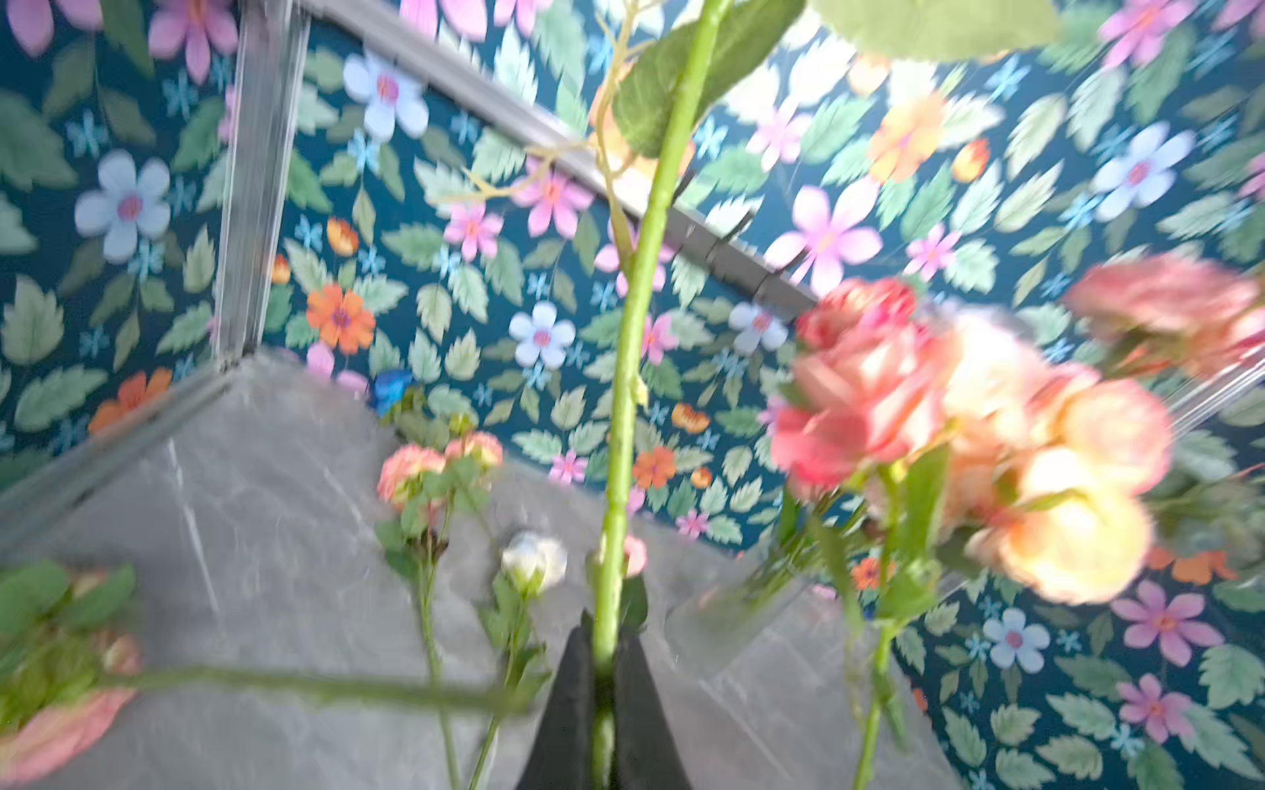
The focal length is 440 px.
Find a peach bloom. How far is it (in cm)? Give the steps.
Position in the image: (415, 459)
Edges: (380, 497), (431, 449)
Size in pixels = √((431 − 380)² + (497 − 449)²) = 70 px
Real size ≈ 7.5 cm
Distance from the camera = focal length × real size / size in pixels = 440 × 7.5 / 70 = 47.1 cm
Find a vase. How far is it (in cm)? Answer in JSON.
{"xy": [713, 623], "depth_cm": 53.7}
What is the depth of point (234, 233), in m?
0.500
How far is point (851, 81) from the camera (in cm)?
45.1
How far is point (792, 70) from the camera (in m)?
0.447
